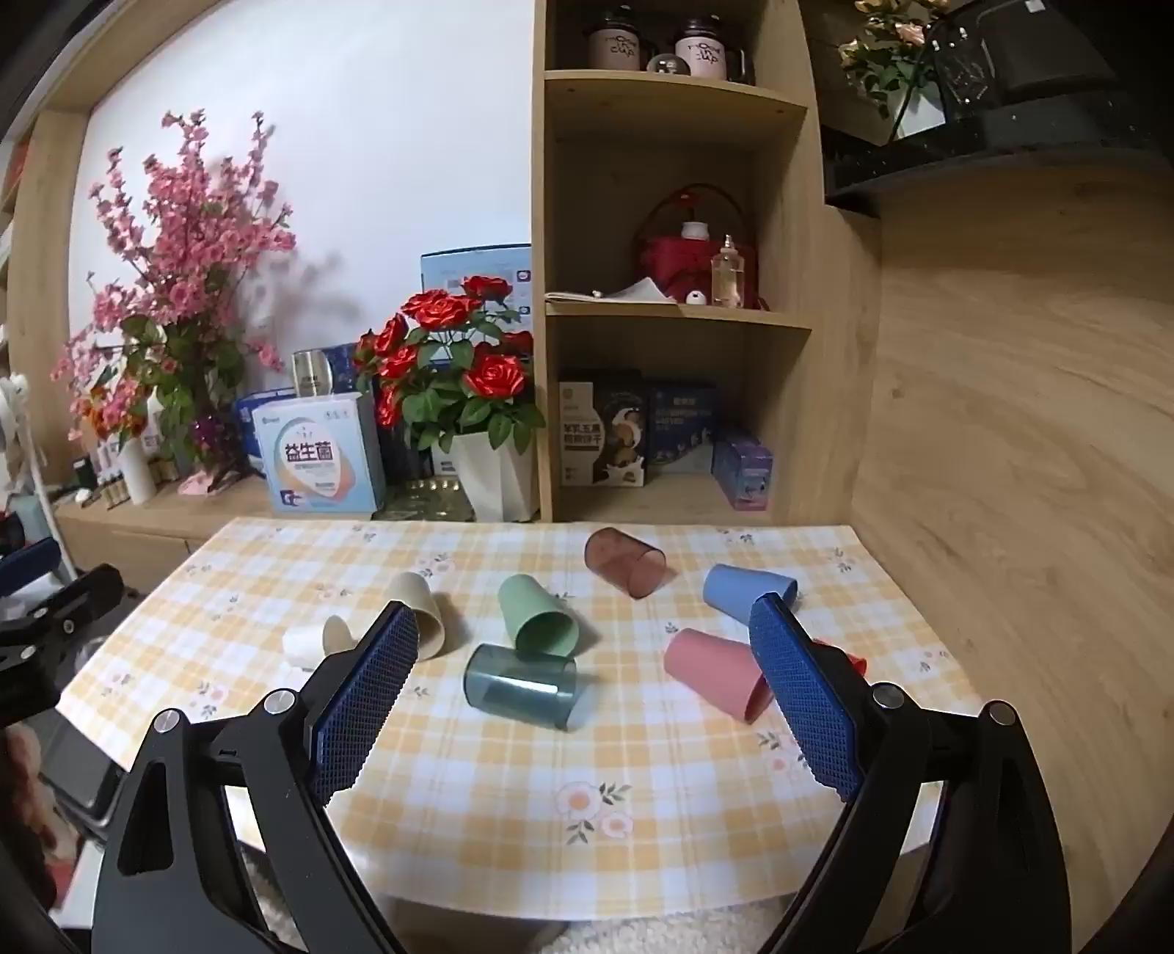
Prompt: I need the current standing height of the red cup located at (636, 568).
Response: It's 65 mm tall.

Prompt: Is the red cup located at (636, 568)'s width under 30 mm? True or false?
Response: False

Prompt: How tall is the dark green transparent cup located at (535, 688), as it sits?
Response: Its top is 65 mm up.

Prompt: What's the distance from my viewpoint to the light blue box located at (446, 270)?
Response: 850 mm, roughly.

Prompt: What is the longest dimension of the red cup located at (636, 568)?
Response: 112 mm end to end.

